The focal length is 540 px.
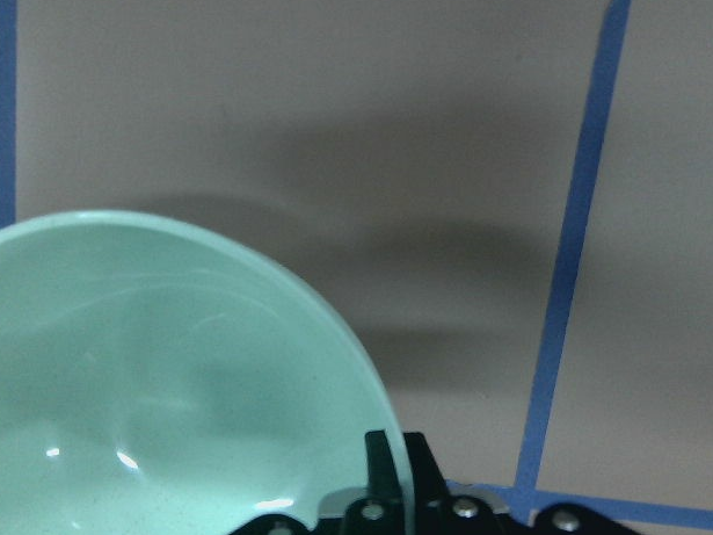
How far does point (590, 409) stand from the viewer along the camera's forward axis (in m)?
0.229

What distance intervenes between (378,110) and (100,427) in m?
0.152

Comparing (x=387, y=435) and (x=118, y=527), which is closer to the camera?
(x=387, y=435)

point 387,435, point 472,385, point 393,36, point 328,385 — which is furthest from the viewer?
point 472,385

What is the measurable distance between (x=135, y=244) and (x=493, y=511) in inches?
4.74

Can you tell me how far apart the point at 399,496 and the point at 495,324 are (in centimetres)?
11.6

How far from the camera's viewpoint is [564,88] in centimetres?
20.7

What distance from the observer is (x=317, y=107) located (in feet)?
0.693

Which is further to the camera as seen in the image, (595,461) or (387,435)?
(595,461)

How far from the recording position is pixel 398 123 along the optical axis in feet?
0.694

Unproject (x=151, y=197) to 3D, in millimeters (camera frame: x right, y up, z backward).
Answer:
(-83, 28, -219)

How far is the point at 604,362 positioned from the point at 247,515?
15.4cm

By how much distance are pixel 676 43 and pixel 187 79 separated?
0.616 feet

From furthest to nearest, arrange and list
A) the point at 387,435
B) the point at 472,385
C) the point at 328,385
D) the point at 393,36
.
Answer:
the point at 472,385
the point at 393,36
the point at 328,385
the point at 387,435

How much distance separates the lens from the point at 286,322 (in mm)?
176

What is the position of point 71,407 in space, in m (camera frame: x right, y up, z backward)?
(-0.094, -0.046, -0.176)

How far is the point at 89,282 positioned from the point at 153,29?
0.350 feet

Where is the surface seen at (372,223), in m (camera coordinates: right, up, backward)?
(0.007, 0.018, -0.218)

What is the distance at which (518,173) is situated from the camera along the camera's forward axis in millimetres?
213

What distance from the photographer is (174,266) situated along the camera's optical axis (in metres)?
0.166

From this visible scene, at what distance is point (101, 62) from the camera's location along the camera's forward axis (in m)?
0.210

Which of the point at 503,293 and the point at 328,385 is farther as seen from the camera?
the point at 503,293

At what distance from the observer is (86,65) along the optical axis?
0.211 m
